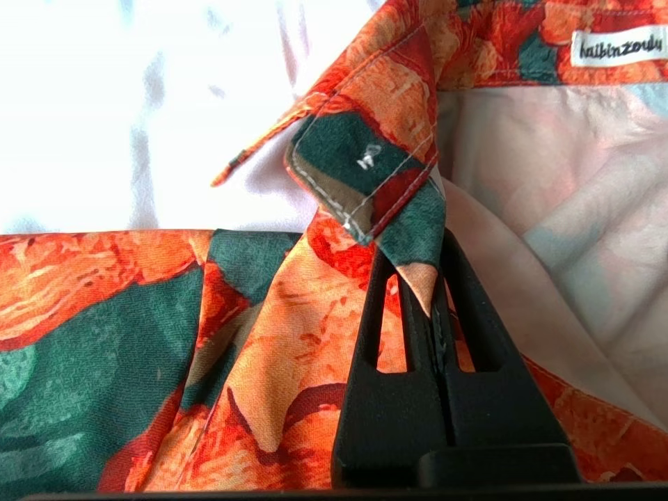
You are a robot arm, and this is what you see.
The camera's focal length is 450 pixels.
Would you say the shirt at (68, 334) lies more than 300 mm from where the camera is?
No.

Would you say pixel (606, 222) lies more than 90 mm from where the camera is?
Yes.

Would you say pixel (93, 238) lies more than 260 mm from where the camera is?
No.

